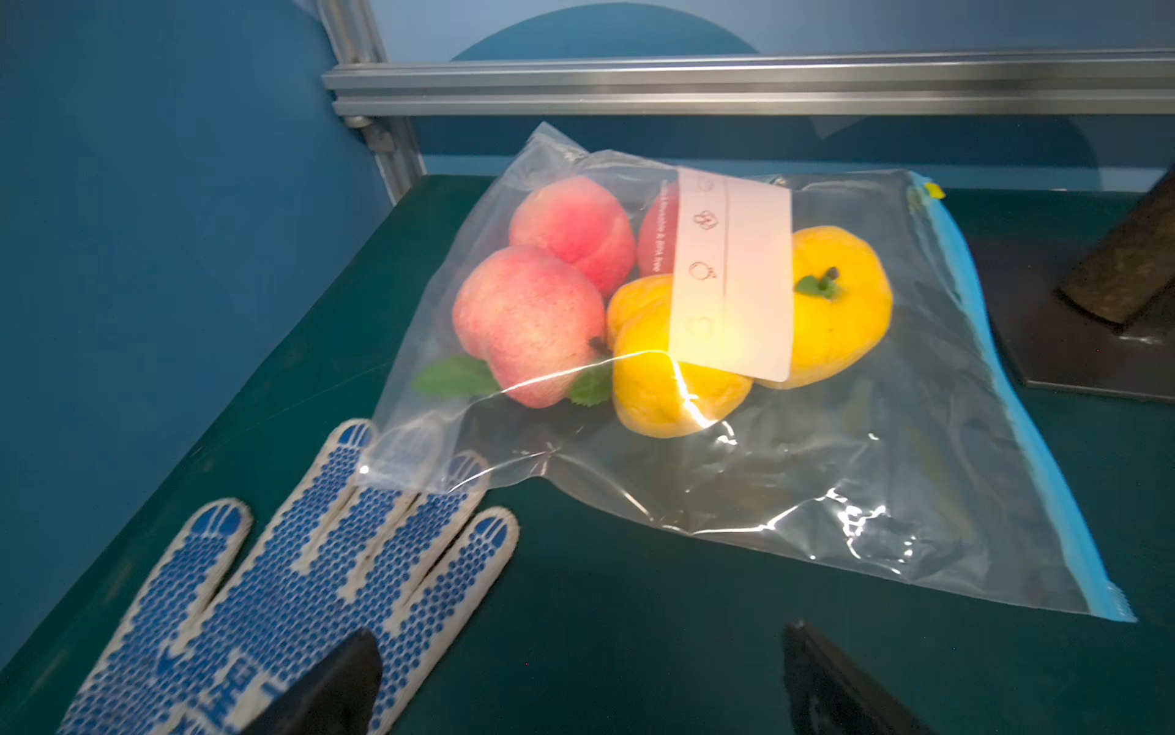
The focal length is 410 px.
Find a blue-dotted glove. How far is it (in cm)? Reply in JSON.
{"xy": [305, 572], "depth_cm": 18.5}
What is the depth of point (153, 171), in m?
0.260
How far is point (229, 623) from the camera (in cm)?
17.4
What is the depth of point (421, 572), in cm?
17.9
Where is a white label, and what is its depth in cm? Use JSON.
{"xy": [731, 273], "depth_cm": 16.3}
